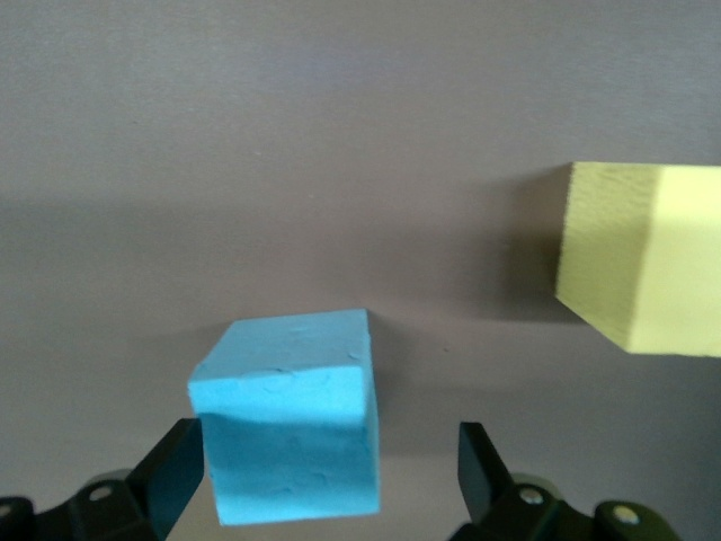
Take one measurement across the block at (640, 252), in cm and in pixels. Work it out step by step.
True span ≈ 5.8 cm
Endpoints: (637, 351), (643, 164)
Span in the image = √((643 − 637)² + (351 − 164)²) = 187 px
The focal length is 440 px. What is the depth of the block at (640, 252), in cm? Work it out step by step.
Distance from the camera = focal length × true span ÷ span in the image = 440 × 5.8 ÷ 187 = 13.6 cm
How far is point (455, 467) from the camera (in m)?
0.219
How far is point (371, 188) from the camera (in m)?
0.185
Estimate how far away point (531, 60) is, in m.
0.171
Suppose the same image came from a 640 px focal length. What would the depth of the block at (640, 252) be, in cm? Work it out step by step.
Distance from the camera = focal length × true span ÷ span in the image = 640 × 5.8 ÷ 187 = 19.9 cm
